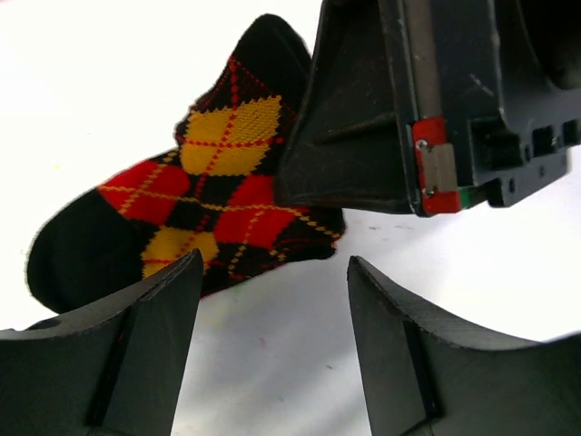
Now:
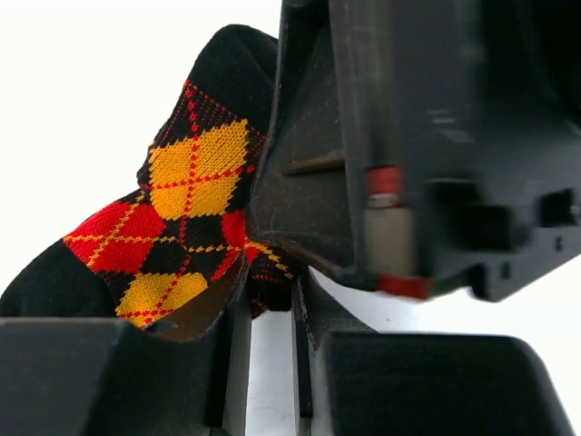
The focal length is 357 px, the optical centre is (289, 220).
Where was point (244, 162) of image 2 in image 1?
[275, 133]
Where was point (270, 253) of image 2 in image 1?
[300, 215]
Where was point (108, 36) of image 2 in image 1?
[129, 25]
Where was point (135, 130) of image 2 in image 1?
[159, 112]
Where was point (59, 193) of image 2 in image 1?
[91, 169]
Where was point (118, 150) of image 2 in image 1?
[144, 130]
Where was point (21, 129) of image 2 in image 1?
[51, 110]
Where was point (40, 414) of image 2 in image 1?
on the gripper
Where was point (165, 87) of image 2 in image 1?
[185, 74]
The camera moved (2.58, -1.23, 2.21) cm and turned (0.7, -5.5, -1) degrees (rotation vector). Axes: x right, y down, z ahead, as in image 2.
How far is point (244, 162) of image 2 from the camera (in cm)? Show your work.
Match in image 1: (275, 133)
Lens distortion: small
With the camera's turn undone = (275, 133) rotated by (-0.7, 5.5, 1) degrees = (311, 138)
Shift in x = 311 − 244 = 67 px
Pixels from centre = 311 − 289 = 22 px
Depth = (focal length × move right − pixels from centre × move ahead) / shift = (357 × 2.58 − 22 × 2.21) / 67 = (921.06 − 48.62) / 67 = 872.44 / 67 = 13.0 cm
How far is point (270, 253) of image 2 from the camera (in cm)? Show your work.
Match in image 1: (300, 215)
Lens distortion: small
With the camera's turn undone = (300, 215) rotated by (-0.7, 5.5, 1) degrees = (335, 220)
Shift in x = 335 − 270 = 65 px
Pixels from centre = 335 − 289 = 46 px
Depth = (focal length × move right − pixels from centre × move ahead) / shift = (357 × 2.58 − 46 × 2.21) / 65 = (921.06 − 101.66) / 65 = 819.4 / 65 = 12.6 cm
